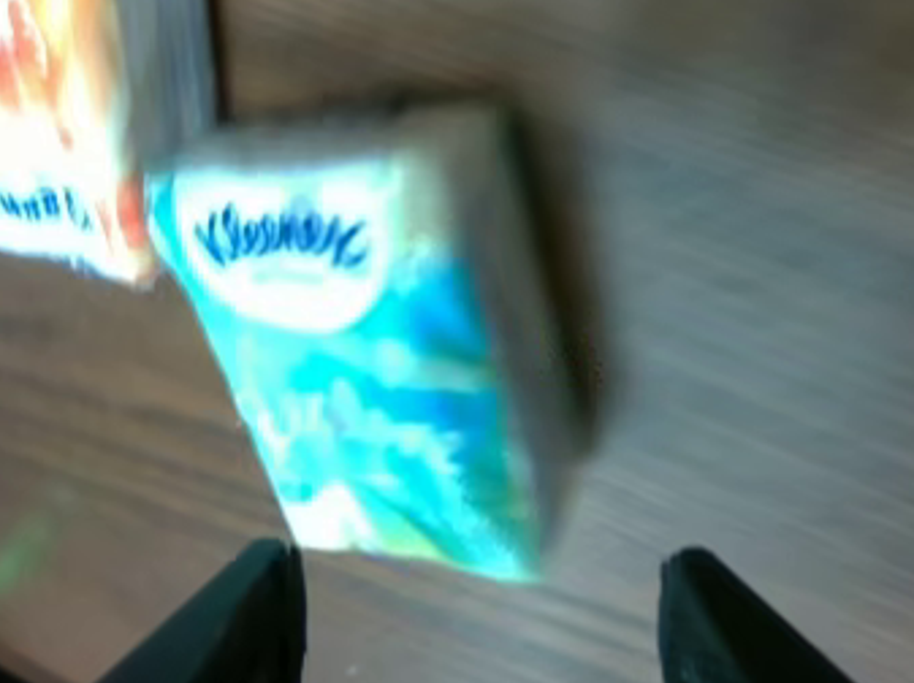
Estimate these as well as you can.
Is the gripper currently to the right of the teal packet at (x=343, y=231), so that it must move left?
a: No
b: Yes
b
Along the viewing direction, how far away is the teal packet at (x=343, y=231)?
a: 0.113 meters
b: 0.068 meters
a
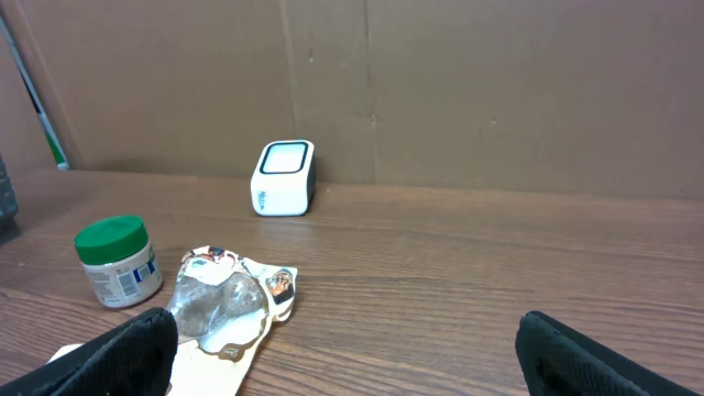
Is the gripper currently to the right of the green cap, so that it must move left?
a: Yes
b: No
a
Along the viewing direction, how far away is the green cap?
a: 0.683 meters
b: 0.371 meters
b
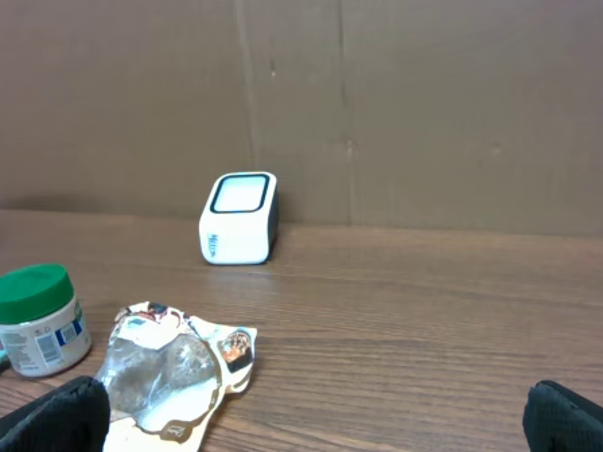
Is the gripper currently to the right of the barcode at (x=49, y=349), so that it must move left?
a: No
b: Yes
b
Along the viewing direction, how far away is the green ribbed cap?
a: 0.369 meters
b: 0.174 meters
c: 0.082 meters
a
